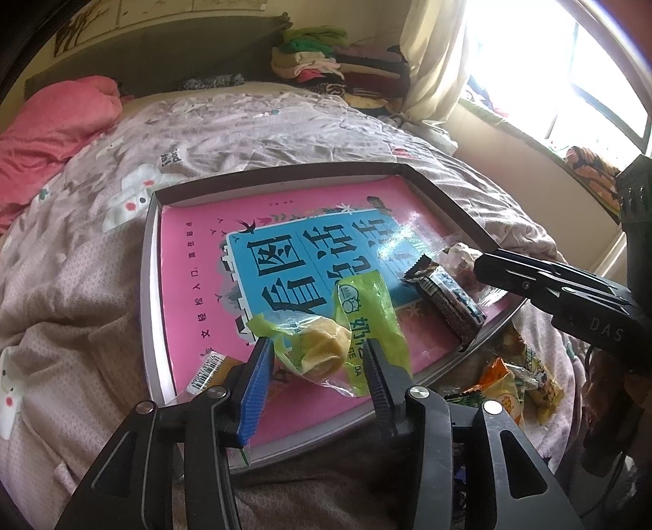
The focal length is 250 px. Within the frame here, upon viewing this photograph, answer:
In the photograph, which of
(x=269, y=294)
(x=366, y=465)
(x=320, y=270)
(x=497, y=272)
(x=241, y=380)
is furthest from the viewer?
(x=320, y=270)

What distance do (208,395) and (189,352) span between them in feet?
0.247

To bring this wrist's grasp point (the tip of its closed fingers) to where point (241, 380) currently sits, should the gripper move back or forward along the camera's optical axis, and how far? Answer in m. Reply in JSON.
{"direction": "back", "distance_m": 0.047}

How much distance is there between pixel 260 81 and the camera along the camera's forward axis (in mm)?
1362

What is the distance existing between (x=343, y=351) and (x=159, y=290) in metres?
0.133

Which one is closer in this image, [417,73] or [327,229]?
[327,229]

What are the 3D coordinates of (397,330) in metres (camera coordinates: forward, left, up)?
(0.150, -0.048, -0.032)

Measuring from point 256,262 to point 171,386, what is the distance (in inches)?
4.34

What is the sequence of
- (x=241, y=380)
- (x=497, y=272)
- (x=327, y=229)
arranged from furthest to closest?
(x=327, y=229), (x=497, y=272), (x=241, y=380)

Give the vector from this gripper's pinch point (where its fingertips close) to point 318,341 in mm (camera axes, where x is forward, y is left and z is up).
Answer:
(-7, 1, 4)

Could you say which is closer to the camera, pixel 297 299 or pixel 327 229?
pixel 297 299

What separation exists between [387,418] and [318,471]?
2.60 inches

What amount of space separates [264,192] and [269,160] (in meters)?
0.124

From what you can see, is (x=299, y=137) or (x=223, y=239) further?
(x=299, y=137)

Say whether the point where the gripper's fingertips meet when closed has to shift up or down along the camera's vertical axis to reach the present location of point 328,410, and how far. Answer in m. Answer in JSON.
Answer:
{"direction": "down", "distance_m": 0.038}

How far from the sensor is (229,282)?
6.80 inches

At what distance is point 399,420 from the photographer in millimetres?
67

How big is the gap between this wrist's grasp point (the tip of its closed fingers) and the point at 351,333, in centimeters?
2.7

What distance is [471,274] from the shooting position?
184 millimetres

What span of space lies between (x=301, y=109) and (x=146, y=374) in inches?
30.08

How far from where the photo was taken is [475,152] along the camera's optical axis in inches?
52.47

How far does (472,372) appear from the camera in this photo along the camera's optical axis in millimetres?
153

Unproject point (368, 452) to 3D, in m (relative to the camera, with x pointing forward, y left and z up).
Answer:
(0.112, -0.026, -0.094)

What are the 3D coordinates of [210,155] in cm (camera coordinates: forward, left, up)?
(31.9, 16.6, 18.6)

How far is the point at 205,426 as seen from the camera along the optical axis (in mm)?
59

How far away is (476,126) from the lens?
1258 millimetres

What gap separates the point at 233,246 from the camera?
0.196 metres
